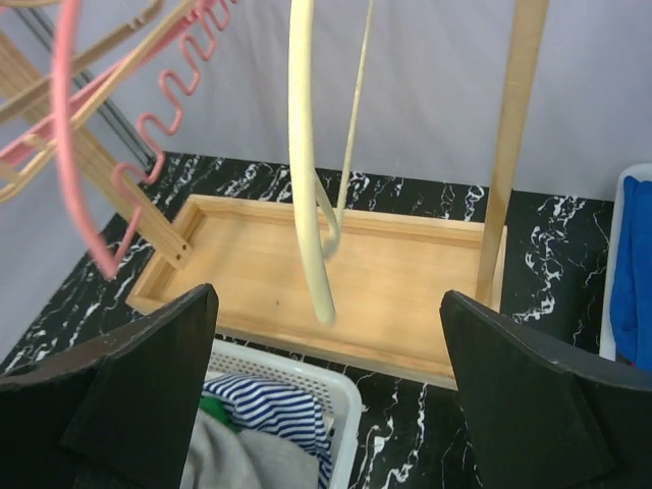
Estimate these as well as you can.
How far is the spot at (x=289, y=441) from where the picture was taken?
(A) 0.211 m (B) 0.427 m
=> B
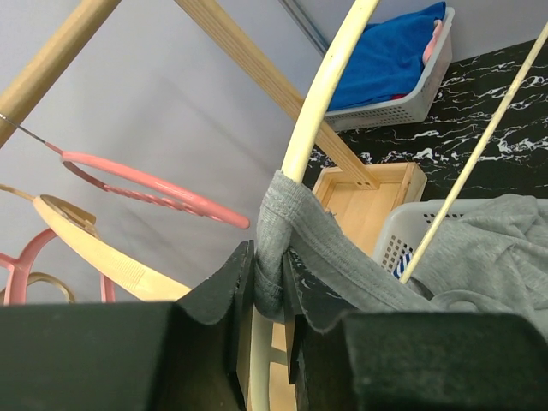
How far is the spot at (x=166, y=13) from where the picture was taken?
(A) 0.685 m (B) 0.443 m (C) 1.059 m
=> A
